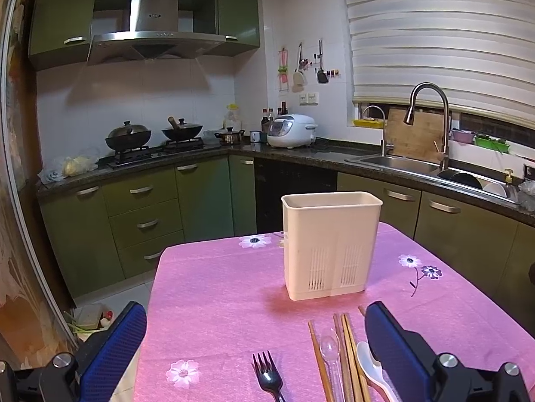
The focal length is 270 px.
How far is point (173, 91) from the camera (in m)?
1.868
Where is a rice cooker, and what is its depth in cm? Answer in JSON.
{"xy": [290, 130], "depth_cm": 148.4}
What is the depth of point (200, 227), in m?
1.806
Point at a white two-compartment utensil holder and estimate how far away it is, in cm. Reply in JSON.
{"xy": [330, 231], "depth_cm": 35.6}
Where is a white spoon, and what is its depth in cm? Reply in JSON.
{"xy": [370, 366], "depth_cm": 27.1}
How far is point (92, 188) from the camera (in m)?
1.265
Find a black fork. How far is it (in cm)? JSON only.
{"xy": [265, 369], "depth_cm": 28.8}
